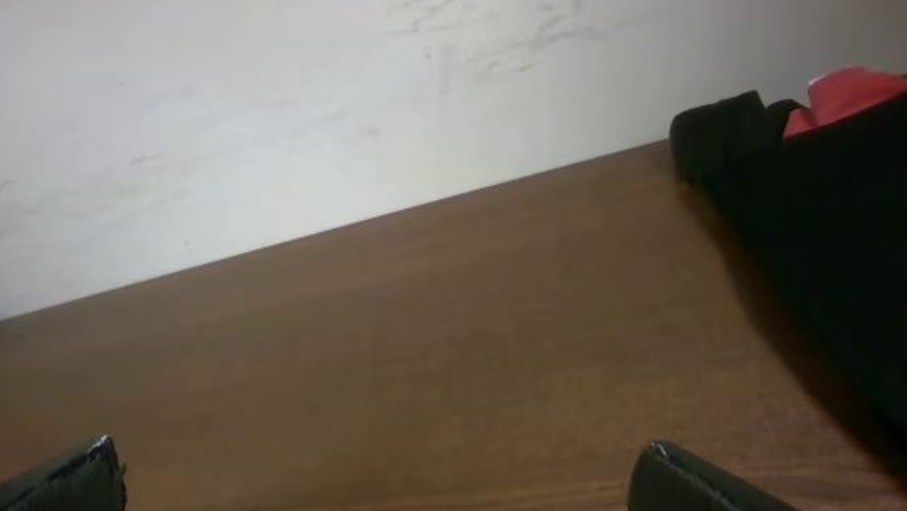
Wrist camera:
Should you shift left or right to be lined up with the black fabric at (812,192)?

right

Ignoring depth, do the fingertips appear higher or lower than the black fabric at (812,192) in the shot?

lower

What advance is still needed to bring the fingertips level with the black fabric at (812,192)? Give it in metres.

approximately 0.295m

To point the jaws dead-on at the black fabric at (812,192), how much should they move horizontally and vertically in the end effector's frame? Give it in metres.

right: 0.303m; down: 0.039m

